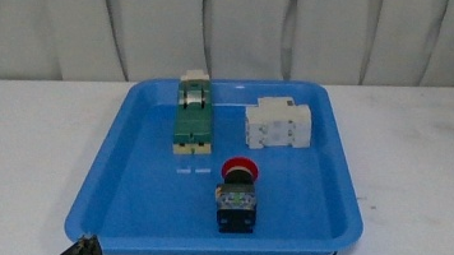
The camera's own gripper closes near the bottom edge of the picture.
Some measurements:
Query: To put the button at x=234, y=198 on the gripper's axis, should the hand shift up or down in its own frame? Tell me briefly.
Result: Shift down.
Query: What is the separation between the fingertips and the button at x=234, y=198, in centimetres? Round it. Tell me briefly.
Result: Roughly 38 cm.
